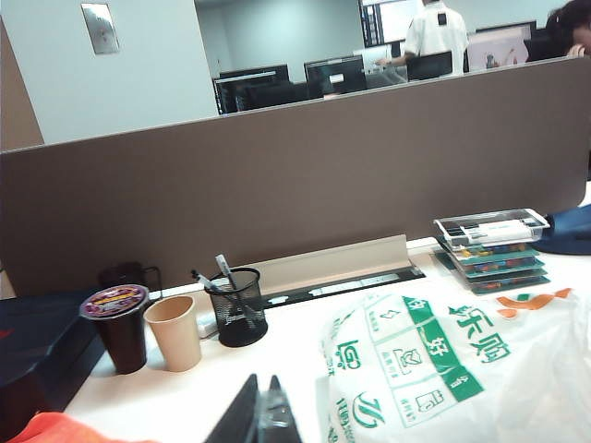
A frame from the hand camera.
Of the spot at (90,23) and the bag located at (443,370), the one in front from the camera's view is the bag located at (443,370).
